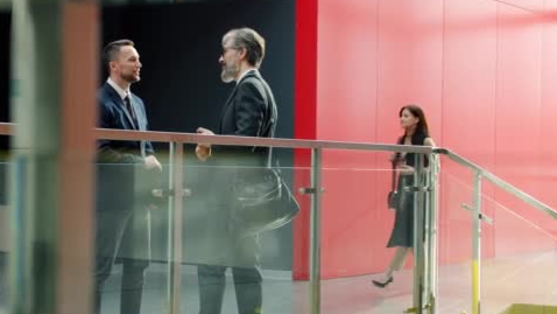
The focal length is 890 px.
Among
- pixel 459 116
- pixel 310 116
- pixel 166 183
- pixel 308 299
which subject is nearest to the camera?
pixel 166 183

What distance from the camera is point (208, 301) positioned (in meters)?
3.35

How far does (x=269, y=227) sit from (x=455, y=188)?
1.60 metres

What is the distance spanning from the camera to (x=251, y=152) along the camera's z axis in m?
3.41

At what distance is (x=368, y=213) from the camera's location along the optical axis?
14.1ft

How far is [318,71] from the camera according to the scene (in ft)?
23.4

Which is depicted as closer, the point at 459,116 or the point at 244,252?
the point at 244,252

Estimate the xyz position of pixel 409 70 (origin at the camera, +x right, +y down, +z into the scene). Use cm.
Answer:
(121, -80, 832)

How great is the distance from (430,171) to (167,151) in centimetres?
199

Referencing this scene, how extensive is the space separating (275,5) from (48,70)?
22.2 ft

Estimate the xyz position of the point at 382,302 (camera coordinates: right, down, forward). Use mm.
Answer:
(510, 713, 4379)

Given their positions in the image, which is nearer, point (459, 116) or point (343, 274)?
point (343, 274)

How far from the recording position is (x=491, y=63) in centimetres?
974

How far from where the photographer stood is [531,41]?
1074cm

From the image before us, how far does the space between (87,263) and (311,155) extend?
3.39 metres

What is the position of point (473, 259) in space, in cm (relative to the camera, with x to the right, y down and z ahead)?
(106, 56, 486)

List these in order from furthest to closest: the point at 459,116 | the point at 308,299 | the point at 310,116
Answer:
the point at 459,116 > the point at 310,116 > the point at 308,299

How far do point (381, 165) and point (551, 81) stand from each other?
7335mm

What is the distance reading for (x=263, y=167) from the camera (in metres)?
3.49

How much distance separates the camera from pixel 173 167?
3.11 m

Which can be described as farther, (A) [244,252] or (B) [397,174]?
(B) [397,174]

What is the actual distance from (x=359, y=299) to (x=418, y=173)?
2.65ft

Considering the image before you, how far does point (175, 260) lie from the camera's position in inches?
124
